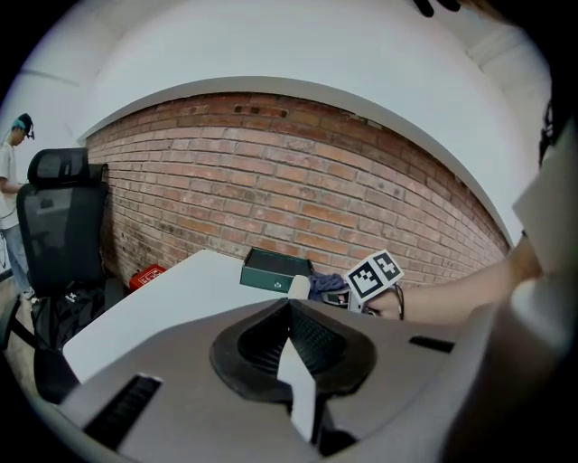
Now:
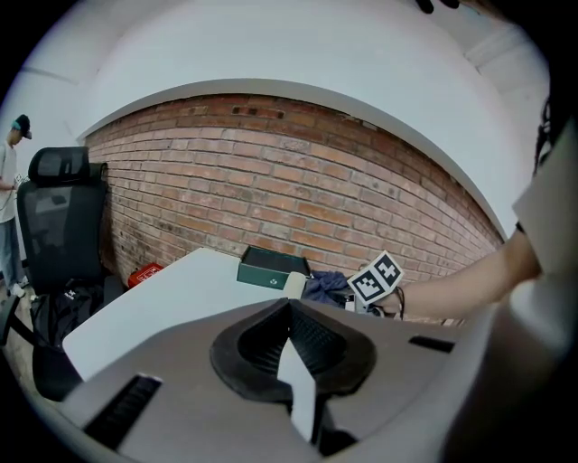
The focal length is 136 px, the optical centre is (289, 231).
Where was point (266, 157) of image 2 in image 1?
[270, 157]
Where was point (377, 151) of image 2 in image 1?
[382, 151]
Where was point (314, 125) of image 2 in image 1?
[318, 124]
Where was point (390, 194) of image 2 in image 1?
[395, 195]
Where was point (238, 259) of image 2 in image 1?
[241, 261]
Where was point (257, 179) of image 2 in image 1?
[260, 179]
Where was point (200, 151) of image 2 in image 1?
[202, 151]
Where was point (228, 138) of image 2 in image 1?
[230, 138]
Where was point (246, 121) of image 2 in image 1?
[248, 120]
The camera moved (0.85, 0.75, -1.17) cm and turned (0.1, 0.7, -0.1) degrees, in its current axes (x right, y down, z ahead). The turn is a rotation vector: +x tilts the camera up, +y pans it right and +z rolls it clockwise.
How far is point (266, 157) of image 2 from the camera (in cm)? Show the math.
Same point in image 1: (270, 157)
Lens distortion: small
Without the rotation = (270, 157) rotated by (-0.1, -0.7, 0.1) degrees = (268, 157)
Shift in x = 268 - 266 = 2 px, too small to triangulate
Estimated depth: about 49.7 cm
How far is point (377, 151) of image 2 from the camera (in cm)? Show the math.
Same point in image 1: (382, 151)
Lens distortion: too large to triangulate
Estimated depth: about 47.0 cm
